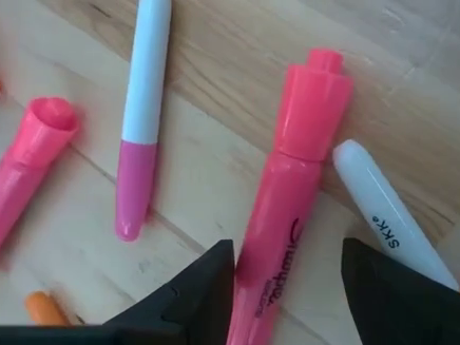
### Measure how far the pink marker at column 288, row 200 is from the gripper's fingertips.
From the end effector fingertips to the pink marker at column 288, row 200 it is 2.0 cm.

